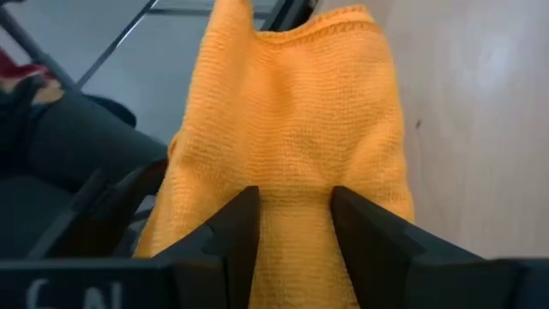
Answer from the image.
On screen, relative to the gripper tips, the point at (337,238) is lower.
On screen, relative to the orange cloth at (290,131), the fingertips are lower.
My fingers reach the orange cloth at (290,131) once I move 0.00 metres left, 0.03 metres up and 0.01 metres forward.
